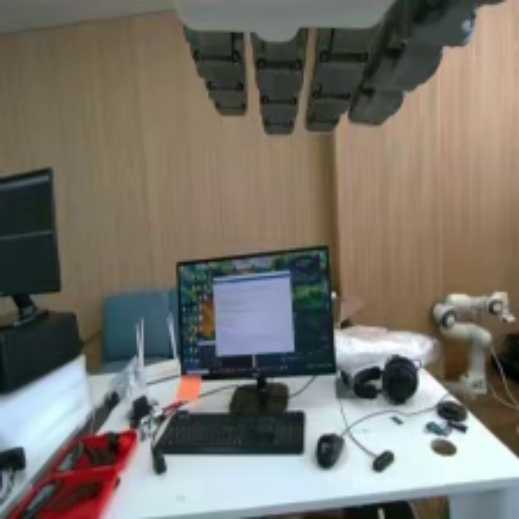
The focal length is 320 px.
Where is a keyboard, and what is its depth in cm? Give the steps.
Location: (207, 434)
Endpoints: (165, 433), (302, 433)
Size in the image = 302 - 165 = 137 px
Real size ≈ 42.1 cm
Depth = focal length × real size / size in the image = 320 × 42.1 / 137 = 98.3 cm
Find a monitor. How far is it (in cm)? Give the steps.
Location: (260, 318)
Endpoints: (182, 334), (332, 325)
Size in the image = √((332 - 182)² + (334 - 325)²) = 150 px
Real size ≈ 52.1 cm
Depth = focal length × real size / size in the image = 320 × 52.1 / 150 = 111.1 cm
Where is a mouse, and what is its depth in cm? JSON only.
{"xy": [330, 448], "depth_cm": 81.5}
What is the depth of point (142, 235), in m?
2.73
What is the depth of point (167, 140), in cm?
270.1
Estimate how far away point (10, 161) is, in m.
2.69
